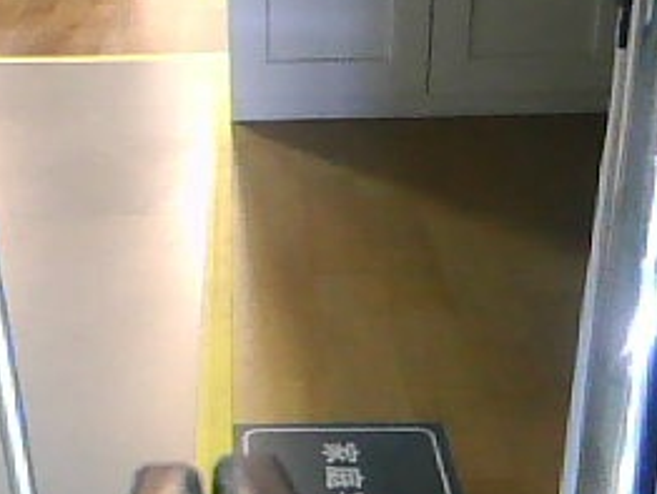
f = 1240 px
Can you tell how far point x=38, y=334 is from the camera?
Approx. 2.10 metres

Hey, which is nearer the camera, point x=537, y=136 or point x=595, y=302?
Point x=595, y=302

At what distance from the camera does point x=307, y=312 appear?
Approx. 2.17 metres

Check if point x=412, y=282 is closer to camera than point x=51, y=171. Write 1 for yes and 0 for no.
1

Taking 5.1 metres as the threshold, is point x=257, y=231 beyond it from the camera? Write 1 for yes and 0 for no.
0

